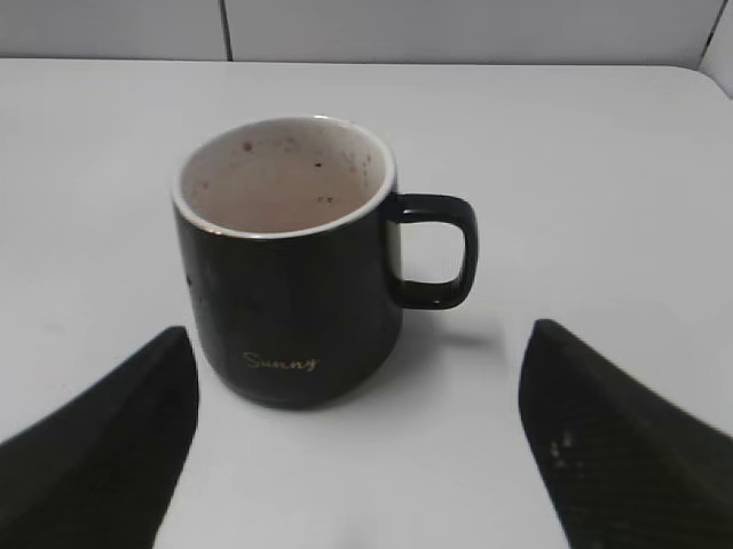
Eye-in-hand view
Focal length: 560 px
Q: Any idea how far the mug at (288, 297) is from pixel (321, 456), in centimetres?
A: 6.7 centimetres
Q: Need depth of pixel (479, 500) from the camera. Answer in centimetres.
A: 20.0 centimetres
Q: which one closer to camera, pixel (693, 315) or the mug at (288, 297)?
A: the mug at (288, 297)
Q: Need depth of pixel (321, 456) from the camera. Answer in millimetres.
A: 212 millimetres
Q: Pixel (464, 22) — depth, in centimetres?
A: 45.2 centimetres
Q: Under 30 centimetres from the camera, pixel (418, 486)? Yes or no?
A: yes
